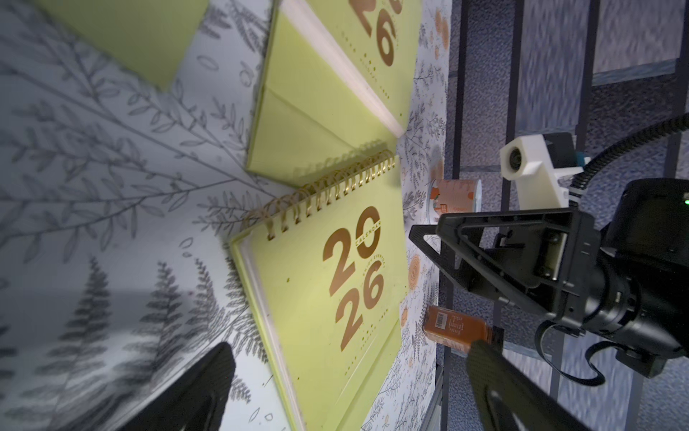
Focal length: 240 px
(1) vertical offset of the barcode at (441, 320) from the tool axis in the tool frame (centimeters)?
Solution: 21.4 centimeters down
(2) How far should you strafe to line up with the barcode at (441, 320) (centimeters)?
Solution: 14.3 centimeters to the right
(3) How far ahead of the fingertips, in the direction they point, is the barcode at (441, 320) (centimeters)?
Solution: 19.8 centimeters
